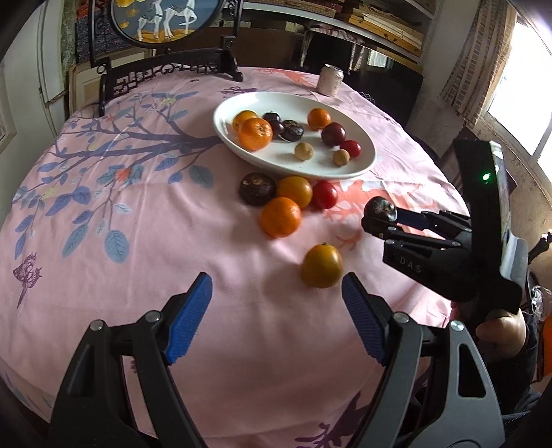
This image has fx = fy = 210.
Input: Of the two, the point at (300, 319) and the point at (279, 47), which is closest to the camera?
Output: the point at (300, 319)
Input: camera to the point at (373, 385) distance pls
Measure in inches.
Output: 4.8 inches
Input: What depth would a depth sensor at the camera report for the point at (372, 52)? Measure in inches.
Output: 73.5 inches
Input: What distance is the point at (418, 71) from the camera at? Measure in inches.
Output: 40.9 inches
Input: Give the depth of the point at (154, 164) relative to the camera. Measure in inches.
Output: 9.4 inches
